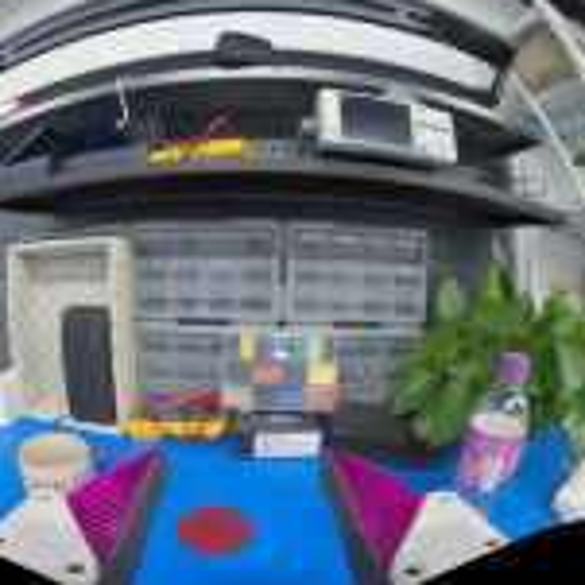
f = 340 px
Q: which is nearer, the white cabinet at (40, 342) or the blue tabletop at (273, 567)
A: The blue tabletop
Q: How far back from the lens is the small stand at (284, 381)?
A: 55.5 centimeters
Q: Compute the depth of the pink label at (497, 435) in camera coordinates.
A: 22.5 centimeters
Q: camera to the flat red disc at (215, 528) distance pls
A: 31.1 centimeters
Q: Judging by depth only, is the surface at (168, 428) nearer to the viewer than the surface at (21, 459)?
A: No
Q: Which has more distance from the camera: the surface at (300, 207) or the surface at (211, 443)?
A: The surface at (300, 207)
